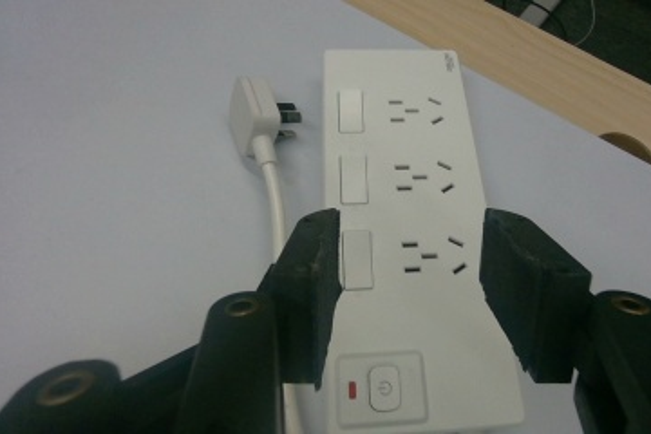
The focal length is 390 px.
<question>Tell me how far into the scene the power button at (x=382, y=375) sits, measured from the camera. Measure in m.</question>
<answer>The camera is 0.167 metres from the power button at (x=382, y=375).</answer>
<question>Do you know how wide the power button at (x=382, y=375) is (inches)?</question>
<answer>Around 0.5 inches across.</answer>
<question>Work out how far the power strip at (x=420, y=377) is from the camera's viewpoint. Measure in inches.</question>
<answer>About 6.6 inches from the camera.</answer>
